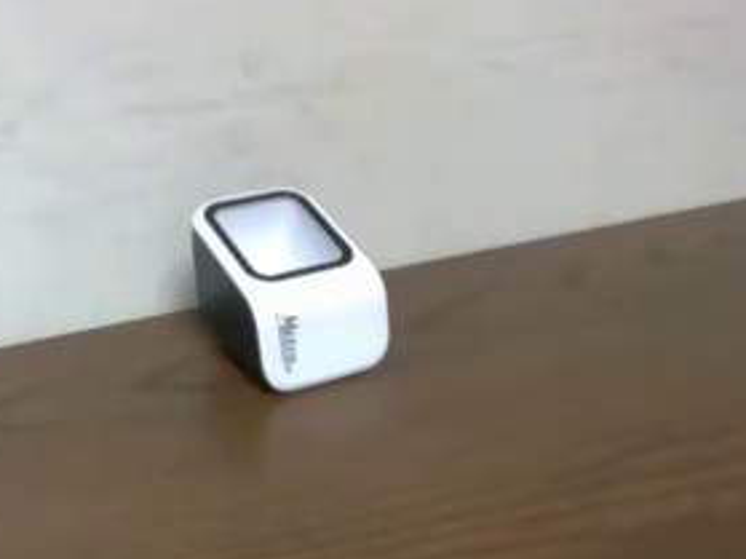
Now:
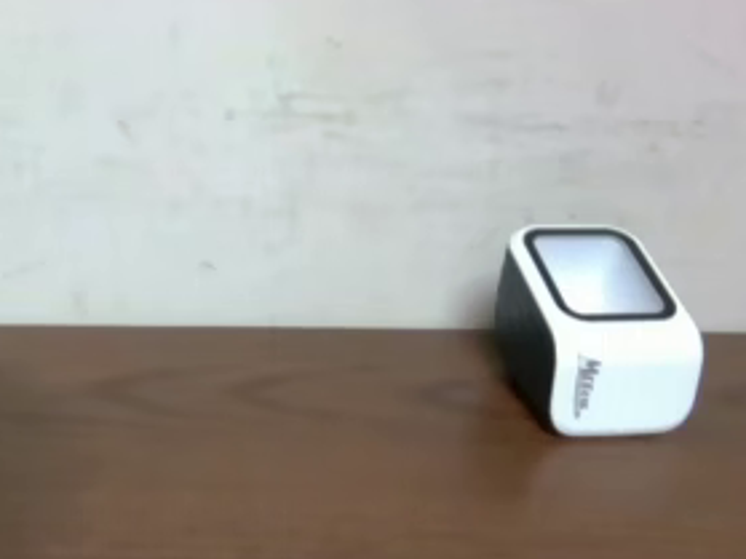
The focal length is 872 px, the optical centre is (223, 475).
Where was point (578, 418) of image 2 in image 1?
[291, 373]
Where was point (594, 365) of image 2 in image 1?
[292, 320]
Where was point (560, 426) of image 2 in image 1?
[276, 384]
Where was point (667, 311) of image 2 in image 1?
[345, 257]
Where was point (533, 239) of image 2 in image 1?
[213, 213]
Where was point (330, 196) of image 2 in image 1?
[12, 209]
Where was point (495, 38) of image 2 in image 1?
[132, 29]
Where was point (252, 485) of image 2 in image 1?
out of view
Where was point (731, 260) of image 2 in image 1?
[399, 199]
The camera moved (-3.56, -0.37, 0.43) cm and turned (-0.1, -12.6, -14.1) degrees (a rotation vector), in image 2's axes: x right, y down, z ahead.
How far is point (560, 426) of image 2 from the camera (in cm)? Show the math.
In image 1: (276, 384)
Lens distortion: small
Corrected for the turn = (276, 384) rotated by (0.1, 12.6, 14.1) degrees = (494, 419)
Shift in x = 494 - 560 = -66 px
Pixels from centre = 494 - 223 = 271 px
Depth = (focal length * move right - pixels from centre * move ahead) / shift = (872 * (-3.56) - 271 * 0.43) / (-66) = (-3104.32 - 116.53) / (-66) = -3220.85 / (-66) = 48.8 cm
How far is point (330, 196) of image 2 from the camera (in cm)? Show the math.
In image 1: (12, 209)
Lens distortion: small
Corrected for the turn = (12, 209) rotated by (0.1, 12.6, 14.1) degrees = (275, 193)
Shift in x = 275 - 330 = -55 px
Pixels from centre = 275 - 223 = 52 px
Depth = (focal length * move right - pixels from centre * move ahead) / shift = (872 * (-3.56) - 52 * 0.43) / (-55) = (-3104.32 - 22.36) / (-55) = -3126.68 / (-55) = 56.8 cm
